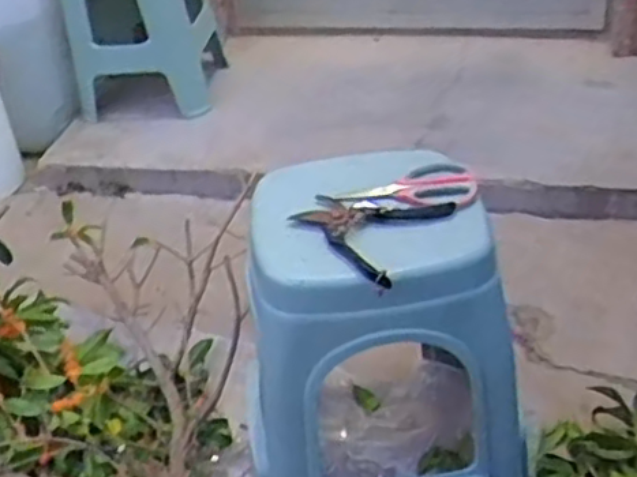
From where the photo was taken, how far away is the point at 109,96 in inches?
91.11

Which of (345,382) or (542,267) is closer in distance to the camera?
(345,382)

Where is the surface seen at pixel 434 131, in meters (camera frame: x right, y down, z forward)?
(0.305, -0.281, 2.149)

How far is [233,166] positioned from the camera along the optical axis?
2.093 m

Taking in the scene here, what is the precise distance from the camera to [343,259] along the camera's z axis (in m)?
0.891

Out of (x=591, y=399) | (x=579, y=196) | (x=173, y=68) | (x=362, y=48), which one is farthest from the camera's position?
(x=362, y=48)

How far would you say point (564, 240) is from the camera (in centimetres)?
170.2

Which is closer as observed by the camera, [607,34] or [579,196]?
[579,196]

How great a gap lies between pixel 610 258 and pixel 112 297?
100.0 centimetres

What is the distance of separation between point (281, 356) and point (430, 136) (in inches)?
52.08

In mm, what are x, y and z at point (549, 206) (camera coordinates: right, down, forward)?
(508, -71, 1793)

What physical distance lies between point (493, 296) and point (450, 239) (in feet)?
0.279

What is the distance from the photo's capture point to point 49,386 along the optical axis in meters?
1.355

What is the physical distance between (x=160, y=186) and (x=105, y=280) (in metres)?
0.544

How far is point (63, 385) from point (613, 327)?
964 mm

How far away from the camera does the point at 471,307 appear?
911mm

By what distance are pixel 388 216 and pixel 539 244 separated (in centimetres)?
80.1

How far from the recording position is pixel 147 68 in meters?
2.208

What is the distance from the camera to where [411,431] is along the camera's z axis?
4.179ft

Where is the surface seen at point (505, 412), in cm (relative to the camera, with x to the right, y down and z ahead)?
(23.6, 21.9, 102.1)

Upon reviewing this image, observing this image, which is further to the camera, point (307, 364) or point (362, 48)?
point (362, 48)

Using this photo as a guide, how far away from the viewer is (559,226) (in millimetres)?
1754

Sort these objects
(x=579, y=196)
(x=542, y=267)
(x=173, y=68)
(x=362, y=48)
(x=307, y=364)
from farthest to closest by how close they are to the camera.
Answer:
(x=362, y=48)
(x=173, y=68)
(x=579, y=196)
(x=542, y=267)
(x=307, y=364)
